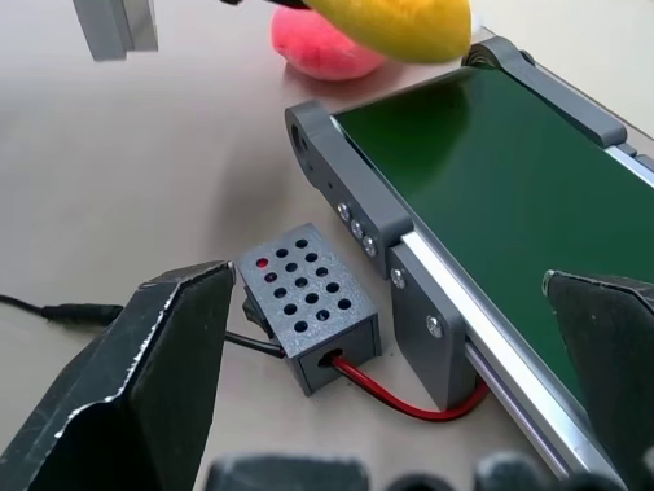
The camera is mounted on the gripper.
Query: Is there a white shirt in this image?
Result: No.
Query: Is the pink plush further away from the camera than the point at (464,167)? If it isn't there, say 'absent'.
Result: Yes.
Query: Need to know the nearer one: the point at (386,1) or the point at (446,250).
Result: The point at (446,250).
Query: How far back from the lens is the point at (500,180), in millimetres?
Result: 200mm.
